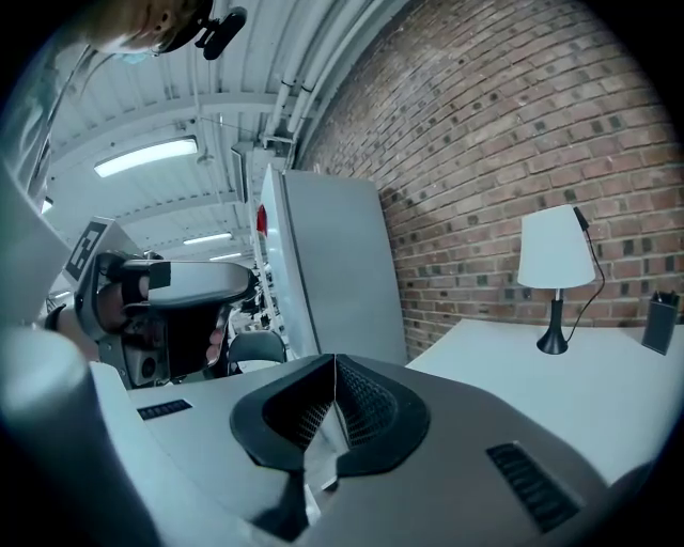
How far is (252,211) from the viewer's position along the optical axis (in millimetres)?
981

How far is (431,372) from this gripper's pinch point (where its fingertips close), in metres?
0.42

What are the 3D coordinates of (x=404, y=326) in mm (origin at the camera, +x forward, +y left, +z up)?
(894, -390, -310)

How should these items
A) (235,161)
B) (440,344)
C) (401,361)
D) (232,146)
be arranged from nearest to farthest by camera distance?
1. (440,344)
2. (401,361)
3. (232,146)
4. (235,161)

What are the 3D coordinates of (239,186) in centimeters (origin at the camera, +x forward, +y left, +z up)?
(196.7, 144.9, 129.1)

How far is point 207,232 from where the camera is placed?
322.0 centimetres

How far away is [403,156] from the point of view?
655 millimetres

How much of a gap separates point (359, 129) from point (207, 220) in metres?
3.81

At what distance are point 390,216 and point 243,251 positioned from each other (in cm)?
420.0

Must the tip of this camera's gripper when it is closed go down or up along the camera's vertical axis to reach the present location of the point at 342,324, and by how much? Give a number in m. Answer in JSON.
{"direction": "down", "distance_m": 0.149}

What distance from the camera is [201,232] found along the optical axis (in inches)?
124.02

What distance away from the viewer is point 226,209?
286.8 cm

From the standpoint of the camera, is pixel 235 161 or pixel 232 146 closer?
pixel 232 146

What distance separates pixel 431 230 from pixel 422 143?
0.40 m

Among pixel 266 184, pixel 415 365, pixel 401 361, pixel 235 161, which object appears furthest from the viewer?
pixel 235 161

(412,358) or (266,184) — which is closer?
(266,184)

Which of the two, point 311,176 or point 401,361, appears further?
point 401,361

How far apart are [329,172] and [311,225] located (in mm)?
945

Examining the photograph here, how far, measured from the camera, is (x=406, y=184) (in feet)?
2.27

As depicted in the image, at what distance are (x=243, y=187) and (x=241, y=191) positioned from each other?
143 millimetres

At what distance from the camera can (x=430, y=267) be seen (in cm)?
69.0

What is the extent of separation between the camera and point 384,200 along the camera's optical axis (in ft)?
2.75

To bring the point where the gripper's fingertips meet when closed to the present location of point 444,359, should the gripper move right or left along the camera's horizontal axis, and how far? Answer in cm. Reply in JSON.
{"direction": "right", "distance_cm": 31.5}

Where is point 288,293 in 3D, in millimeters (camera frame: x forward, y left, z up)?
(592, 193, -72)

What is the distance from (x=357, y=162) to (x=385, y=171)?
273 mm

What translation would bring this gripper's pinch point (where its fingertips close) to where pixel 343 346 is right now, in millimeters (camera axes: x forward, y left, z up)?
(521, -26, -244)

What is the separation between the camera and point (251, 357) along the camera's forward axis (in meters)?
0.85
